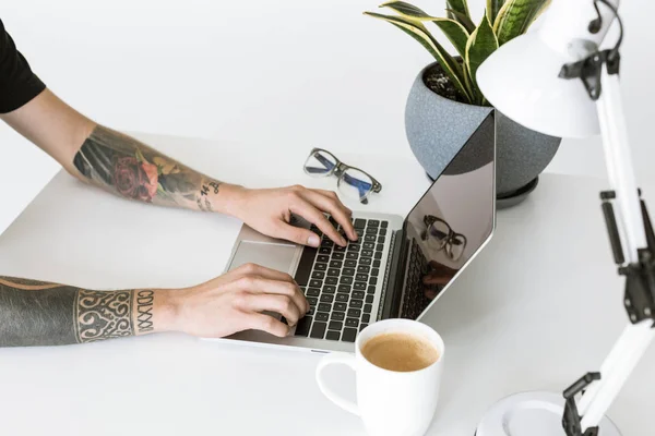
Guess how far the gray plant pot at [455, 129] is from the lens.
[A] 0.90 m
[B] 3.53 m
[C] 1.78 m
[C] 1.78 m
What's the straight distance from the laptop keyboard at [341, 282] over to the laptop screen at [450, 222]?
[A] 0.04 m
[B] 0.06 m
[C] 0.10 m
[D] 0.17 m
[D] 0.17 m
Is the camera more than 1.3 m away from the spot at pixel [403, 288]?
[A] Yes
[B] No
[A] Yes
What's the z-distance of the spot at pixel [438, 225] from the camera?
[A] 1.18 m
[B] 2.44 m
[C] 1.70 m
[C] 1.70 m
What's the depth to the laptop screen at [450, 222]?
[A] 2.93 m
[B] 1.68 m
[B] 1.68 m
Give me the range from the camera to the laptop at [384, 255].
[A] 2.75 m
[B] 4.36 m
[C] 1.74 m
[C] 1.74 m
